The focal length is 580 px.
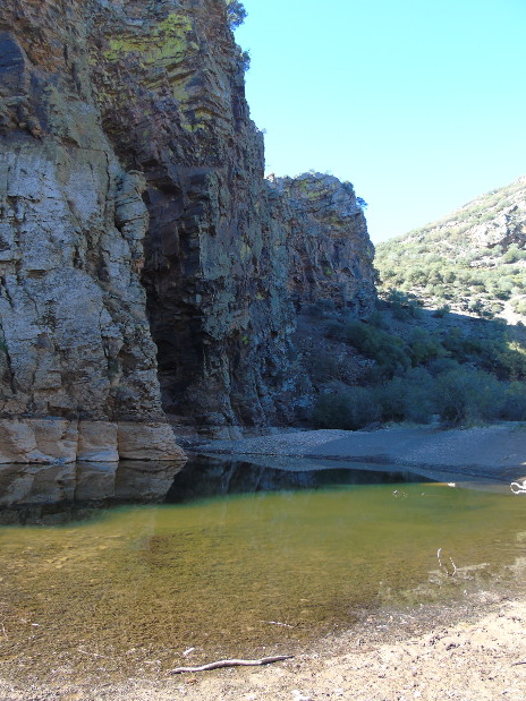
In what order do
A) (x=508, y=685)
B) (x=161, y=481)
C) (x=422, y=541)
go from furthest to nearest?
(x=161, y=481) > (x=422, y=541) > (x=508, y=685)

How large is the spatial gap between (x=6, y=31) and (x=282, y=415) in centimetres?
2462

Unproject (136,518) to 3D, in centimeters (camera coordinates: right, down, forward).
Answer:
(-230, 305, 1058)

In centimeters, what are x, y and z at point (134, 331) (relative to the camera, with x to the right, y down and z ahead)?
(-479, -72, 2170)

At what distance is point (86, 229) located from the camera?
69.3 ft

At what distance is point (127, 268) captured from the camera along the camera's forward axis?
887 inches

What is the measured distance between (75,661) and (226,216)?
92.6 ft

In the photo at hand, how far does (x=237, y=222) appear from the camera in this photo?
107 ft

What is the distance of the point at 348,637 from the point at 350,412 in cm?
3037

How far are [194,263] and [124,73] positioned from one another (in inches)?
373

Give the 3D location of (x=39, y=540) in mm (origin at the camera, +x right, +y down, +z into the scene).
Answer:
(-3234, 2750, 8397)

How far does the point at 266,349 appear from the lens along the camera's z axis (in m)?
37.2

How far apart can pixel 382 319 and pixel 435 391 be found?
25.0m

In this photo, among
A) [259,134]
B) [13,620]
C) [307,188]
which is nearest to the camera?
[13,620]

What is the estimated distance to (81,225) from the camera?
68.6 ft

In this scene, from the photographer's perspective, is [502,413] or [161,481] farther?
[502,413]

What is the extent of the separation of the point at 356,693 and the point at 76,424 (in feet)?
54.9

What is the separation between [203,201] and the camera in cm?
2885

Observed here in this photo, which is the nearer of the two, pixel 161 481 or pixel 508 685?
pixel 508 685

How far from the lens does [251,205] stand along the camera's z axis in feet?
114

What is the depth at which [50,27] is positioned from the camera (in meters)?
22.0

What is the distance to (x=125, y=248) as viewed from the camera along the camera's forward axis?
2262cm

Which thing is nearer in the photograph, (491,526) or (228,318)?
(491,526)
